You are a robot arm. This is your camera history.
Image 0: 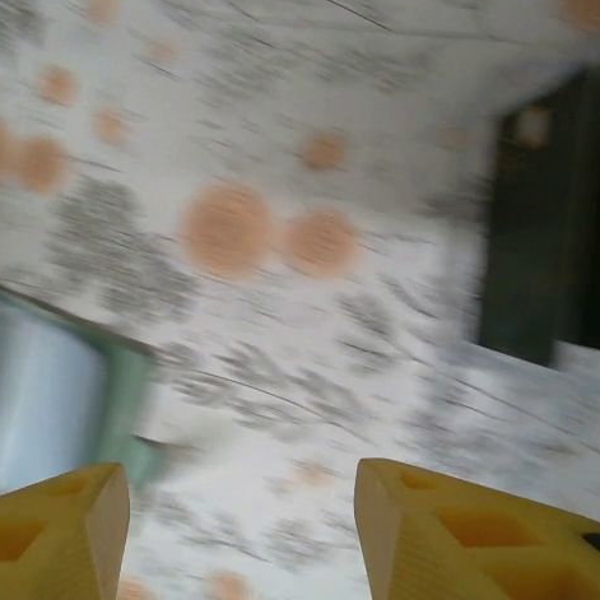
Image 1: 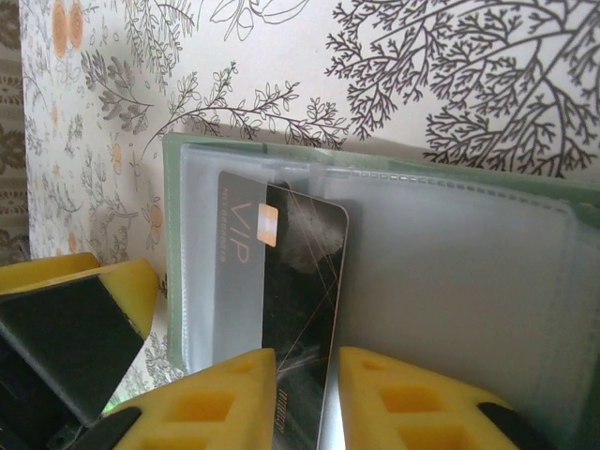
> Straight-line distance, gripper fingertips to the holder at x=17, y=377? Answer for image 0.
I estimate 19.1 cm.
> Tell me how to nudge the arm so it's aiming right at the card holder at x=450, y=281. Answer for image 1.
Correction is 2.8 cm right and 3.0 cm up.
